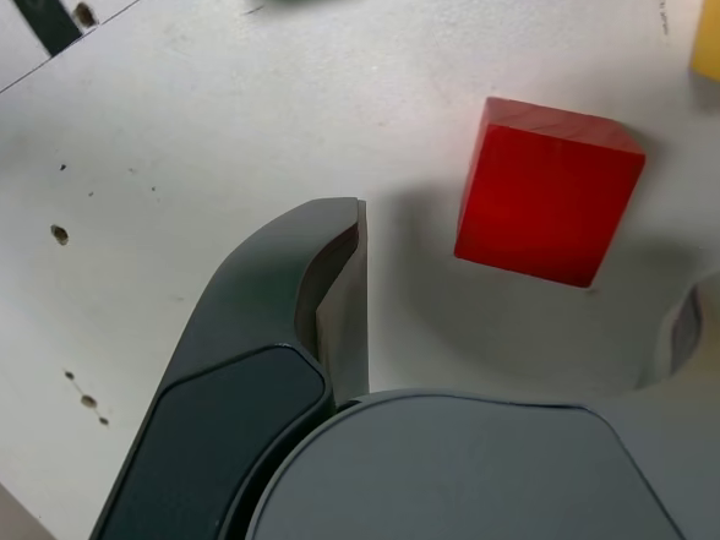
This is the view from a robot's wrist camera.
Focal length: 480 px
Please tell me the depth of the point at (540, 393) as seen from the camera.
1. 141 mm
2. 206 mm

2.

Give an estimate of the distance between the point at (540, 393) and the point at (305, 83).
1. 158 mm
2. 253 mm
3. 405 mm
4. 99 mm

1.

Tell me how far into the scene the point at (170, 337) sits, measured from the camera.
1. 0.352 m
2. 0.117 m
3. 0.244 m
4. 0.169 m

3.

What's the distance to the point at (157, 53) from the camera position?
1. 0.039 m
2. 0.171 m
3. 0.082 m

2.

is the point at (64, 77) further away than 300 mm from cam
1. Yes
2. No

2.

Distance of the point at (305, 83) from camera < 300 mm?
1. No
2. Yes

2.

